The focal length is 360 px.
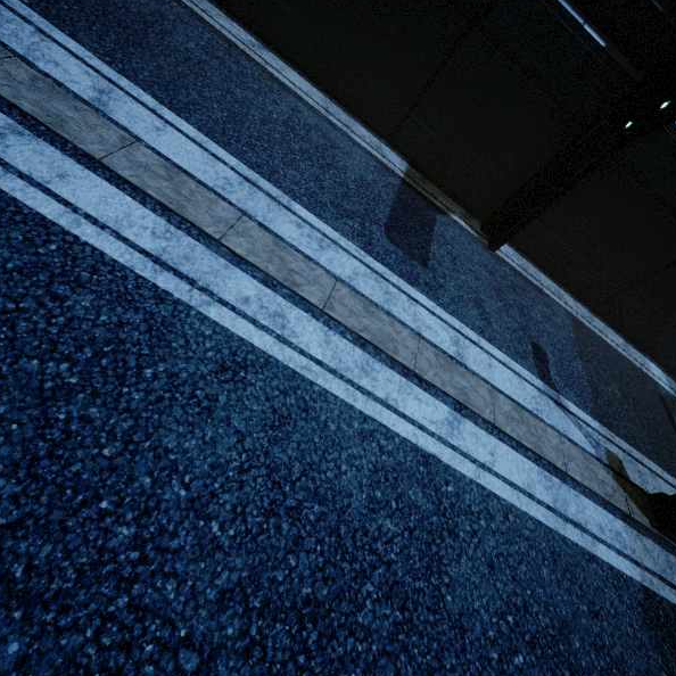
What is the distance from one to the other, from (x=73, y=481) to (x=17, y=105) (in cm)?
333

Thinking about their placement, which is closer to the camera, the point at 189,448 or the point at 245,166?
the point at 189,448

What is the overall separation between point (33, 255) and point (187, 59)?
4.04 meters

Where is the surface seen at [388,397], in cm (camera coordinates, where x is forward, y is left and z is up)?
(374, -52, -61)

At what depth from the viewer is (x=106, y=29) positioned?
4.40 m

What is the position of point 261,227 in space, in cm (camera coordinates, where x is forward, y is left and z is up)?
(408, 86, 125)

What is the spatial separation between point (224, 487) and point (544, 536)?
3.45 meters

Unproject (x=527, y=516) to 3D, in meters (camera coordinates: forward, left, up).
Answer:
(3.92, -2.02, -1.90)

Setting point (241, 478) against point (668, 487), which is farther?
point (668, 487)

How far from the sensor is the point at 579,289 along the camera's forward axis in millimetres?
8281

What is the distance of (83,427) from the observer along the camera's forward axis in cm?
225

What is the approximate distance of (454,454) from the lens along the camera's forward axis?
382 centimetres

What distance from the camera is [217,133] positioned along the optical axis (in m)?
4.50

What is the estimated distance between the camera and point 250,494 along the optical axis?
2.57 meters

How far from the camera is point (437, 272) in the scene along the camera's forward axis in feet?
18.4

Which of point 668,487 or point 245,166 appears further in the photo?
point 668,487

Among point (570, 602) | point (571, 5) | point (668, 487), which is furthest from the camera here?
point (668, 487)

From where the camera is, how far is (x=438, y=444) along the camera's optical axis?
3.77 metres

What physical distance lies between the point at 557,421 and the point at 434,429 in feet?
8.40

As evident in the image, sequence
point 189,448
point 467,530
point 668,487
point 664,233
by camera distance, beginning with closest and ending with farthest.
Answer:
point 189,448 < point 467,530 < point 668,487 < point 664,233

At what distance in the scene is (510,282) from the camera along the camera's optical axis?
22.6 feet

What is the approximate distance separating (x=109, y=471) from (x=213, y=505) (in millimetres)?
666

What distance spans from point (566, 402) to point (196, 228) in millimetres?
5721
